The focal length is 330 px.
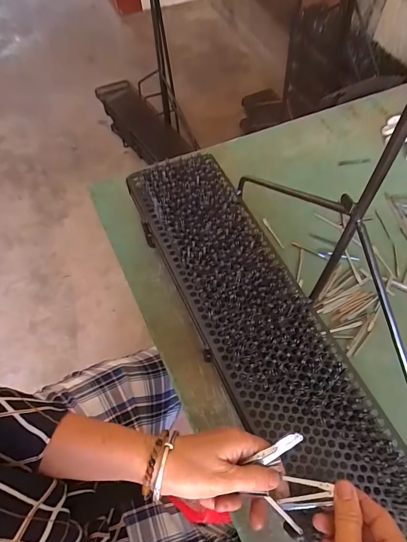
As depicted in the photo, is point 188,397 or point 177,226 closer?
point 188,397

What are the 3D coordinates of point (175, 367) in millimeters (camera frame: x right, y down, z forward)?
(-38, 135, 447)

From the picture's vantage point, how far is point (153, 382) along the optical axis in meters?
0.530

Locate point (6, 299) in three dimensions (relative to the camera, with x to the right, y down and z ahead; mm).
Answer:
(-709, 118, 1285)

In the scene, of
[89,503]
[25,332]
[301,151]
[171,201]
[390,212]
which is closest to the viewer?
[89,503]

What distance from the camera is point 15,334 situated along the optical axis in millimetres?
1193

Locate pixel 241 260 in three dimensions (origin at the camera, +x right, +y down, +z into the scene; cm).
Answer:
(5.1, -1.1, 44.2)

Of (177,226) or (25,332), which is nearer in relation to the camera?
(177,226)

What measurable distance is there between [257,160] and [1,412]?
0.570 metres

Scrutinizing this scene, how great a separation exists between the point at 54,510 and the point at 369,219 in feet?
1.930

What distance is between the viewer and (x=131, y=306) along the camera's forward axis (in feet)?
3.984

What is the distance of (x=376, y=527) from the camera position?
226 mm

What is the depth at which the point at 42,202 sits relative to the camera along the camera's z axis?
163.8cm

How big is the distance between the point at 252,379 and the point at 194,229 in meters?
0.219

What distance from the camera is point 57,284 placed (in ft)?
4.208

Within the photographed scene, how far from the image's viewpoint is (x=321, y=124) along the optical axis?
70.0cm

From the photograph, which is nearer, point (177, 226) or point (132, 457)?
point (132, 457)

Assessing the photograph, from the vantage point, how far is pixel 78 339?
1.165 metres

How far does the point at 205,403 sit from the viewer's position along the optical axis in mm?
414

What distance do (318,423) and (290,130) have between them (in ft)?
1.880

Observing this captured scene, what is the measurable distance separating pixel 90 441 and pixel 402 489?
304 mm

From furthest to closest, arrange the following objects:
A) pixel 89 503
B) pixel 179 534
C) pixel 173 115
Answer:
1. pixel 173 115
2. pixel 179 534
3. pixel 89 503

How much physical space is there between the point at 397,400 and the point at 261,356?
0.676 feet
